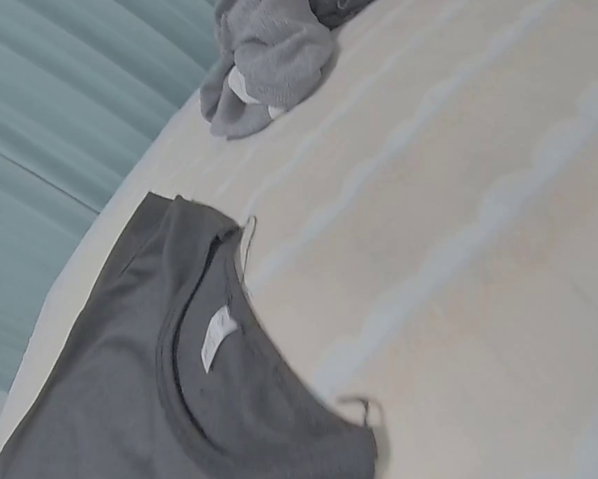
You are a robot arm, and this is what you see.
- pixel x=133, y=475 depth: 15.6 cm
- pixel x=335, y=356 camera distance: 12.9 cm
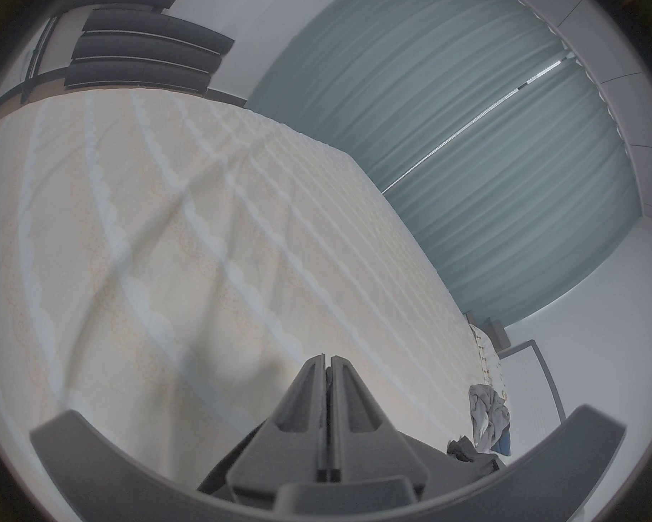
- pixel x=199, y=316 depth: 11.5 cm
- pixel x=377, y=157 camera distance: 126.3 cm
